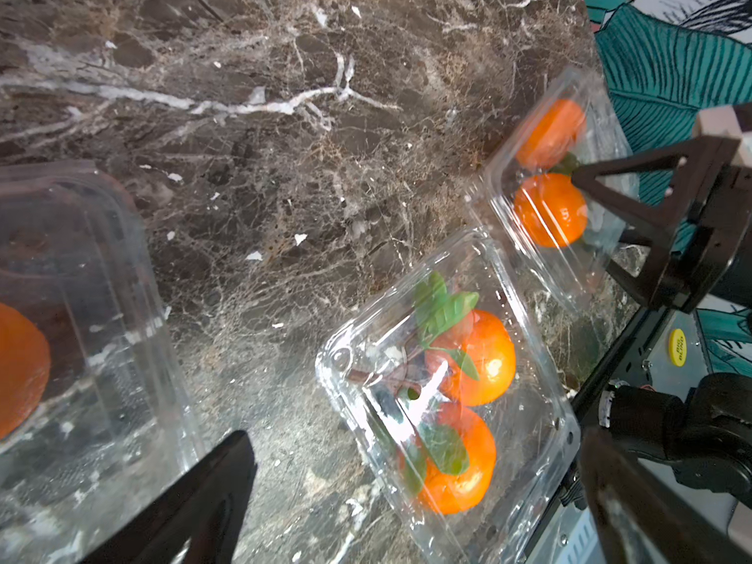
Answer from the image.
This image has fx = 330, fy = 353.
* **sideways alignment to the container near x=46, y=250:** Left 16.2 cm
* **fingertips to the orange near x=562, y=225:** 21.9 cm
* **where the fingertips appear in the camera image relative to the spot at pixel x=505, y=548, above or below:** Above
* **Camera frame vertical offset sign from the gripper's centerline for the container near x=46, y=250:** Up
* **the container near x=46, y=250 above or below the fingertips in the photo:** Above
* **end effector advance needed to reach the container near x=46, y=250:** 7.0 cm
